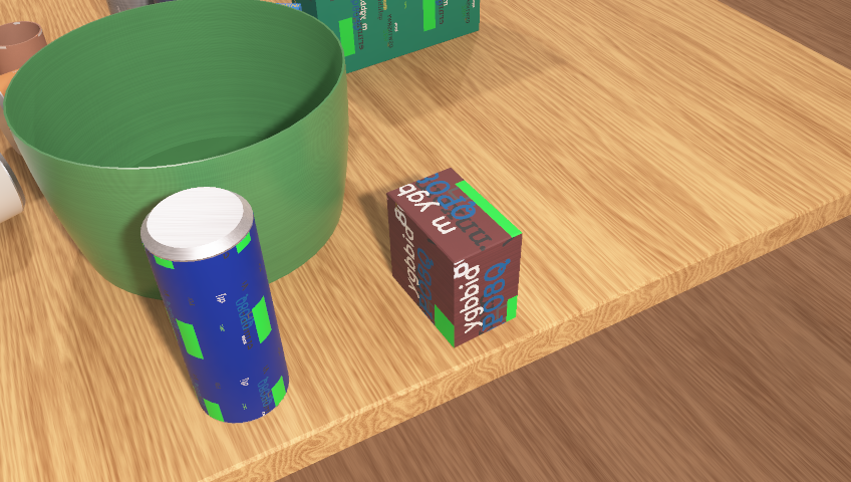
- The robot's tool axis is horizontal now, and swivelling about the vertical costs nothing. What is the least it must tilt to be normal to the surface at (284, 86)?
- 7 deg
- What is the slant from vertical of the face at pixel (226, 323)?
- 0 deg
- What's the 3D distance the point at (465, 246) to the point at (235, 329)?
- 134 millimeters
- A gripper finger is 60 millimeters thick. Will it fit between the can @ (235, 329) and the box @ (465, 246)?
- yes
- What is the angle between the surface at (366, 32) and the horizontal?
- 90 deg
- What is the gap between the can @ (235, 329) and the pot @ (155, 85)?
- 42 millimeters
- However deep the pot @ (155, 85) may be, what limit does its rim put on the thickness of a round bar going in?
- 212 millimeters
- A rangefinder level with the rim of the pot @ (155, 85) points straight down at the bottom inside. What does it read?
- 115 millimeters
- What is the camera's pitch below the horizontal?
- 42 deg
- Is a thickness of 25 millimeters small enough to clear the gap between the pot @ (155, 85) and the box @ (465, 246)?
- yes
